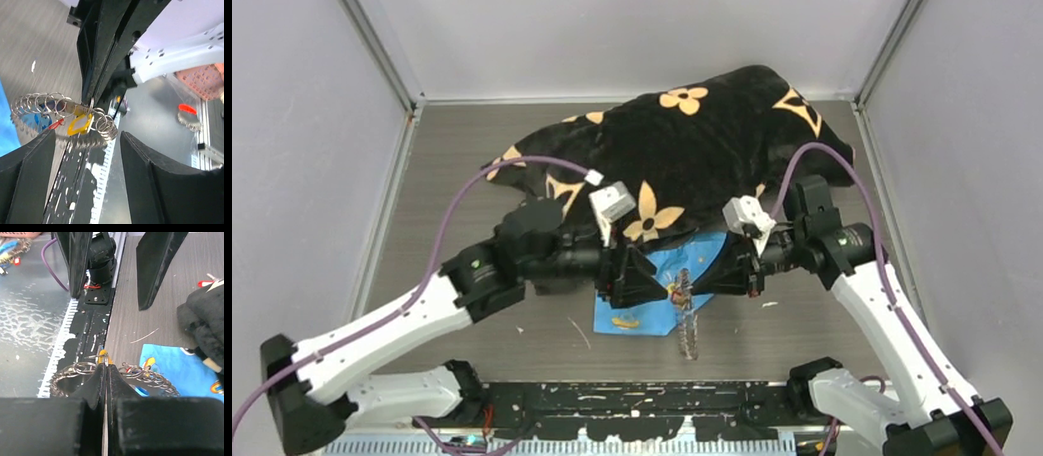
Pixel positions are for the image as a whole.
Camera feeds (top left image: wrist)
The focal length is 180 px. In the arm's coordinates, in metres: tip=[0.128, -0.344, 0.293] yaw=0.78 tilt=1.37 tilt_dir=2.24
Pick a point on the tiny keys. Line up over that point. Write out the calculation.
Tiny keys: at (79, 125)
Spot straight below the gripper: (21, 173)
Gap right in the picture ≈ 0.014 m
Gap up in the picture ≈ 0.026 m
Picture right, in the arm's axes = (cos(yaw), sin(yaw)) = (cos(0.78), sin(0.78)) = (0.711, 0.703)
Picture up, in the arm's axes = (-sin(yaw), cos(yaw)) = (-0.703, 0.711)
Move = gap right × picture right + gap up × picture up = 0.014 × (0.711, 0.703) + 0.026 × (-0.703, 0.711) = (-0.008, 0.028) m
Target = tip + move = (0.128, -0.344) + (-0.008, 0.028) = (0.120, -0.316) m
Length of the move = √((-0.008)² + 0.028²) = 0.029 m
Already lined up (within 0.02 m)? 0.029 ≥ 0.02, so no
